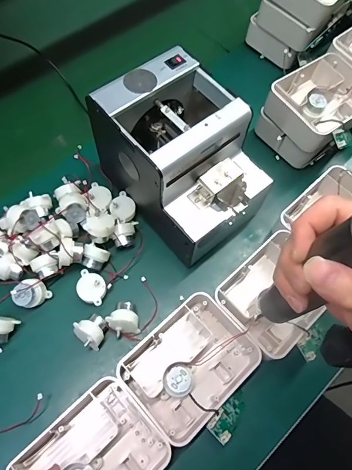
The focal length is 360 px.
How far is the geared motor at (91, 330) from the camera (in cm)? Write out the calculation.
Endpoints: (94, 314), (95, 351)
True size ~ 4.1 cm
Apparent size = sqrt((95 - 94)**2 + (351 - 314)**2) = 37 px
Distance = focal length * true size / apparent size = 360 * 4.1 / 37 = 39.9 cm
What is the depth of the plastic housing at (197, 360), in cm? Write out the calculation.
Endpoints: (145, 413), (240, 324)
True size ~ 13.9 cm
Apparent size = sqrt((240 - 145)**2 + (413 - 324)**2) = 130 px
Distance = focal length * true size / apparent size = 360 * 13.9 / 130 = 38.5 cm
